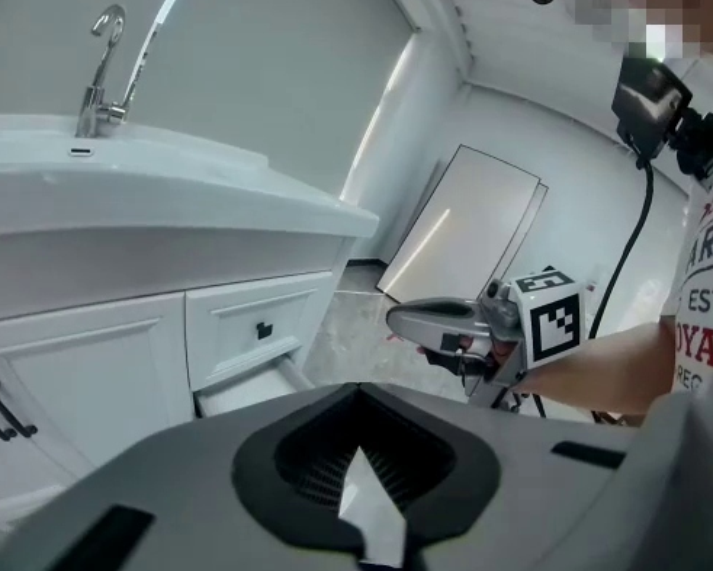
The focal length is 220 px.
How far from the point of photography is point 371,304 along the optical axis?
1970 millimetres

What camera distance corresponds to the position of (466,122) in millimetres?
2202

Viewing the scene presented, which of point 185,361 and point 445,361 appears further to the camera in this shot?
point 185,361

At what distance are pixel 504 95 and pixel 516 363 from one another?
11.443ft

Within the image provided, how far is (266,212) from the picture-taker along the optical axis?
0.790ft

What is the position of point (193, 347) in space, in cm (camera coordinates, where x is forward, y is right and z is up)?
(29.0, -25.2, -9.9)

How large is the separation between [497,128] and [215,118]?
290.7 cm

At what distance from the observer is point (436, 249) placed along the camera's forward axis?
2109mm

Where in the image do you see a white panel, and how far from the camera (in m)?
(465,227), 2.001 m

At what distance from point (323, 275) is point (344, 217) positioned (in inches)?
5.91

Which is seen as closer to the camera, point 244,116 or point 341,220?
point 341,220

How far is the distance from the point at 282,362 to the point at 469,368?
0.529 m

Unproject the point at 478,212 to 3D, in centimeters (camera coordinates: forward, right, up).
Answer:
(195.5, 121.7, 72.0)

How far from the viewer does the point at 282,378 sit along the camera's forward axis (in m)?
0.600

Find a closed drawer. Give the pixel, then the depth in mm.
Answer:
(260, 330), 383 mm

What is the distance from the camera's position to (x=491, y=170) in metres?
1.909

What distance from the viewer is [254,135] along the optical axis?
1.202m

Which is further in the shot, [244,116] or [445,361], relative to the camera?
[244,116]

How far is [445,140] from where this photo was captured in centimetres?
236.6
